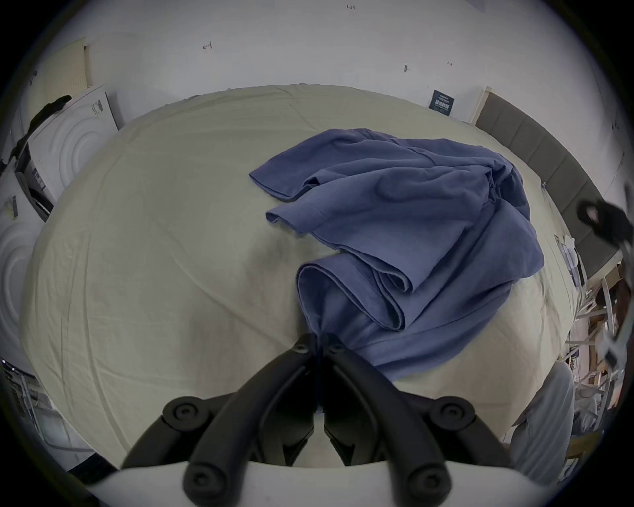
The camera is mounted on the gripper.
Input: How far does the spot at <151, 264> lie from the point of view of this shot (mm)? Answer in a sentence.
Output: Relative to the camera, the spot at <151, 264> sits at a depth of 127 mm.
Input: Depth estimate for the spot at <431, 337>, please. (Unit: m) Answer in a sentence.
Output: The spot at <431, 337> has a depth from the camera of 0.121 m.
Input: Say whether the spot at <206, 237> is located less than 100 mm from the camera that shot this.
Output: Nope.
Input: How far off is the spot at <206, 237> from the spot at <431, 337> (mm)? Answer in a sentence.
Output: The real-world distance between the spot at <431, 337> and the spot at <206, 237> is approximately 205 mm.
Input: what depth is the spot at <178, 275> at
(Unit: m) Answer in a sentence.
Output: The distance from the camera to the spot at <178, 275> is 0.127 m.
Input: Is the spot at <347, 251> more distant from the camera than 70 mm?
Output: Yep.
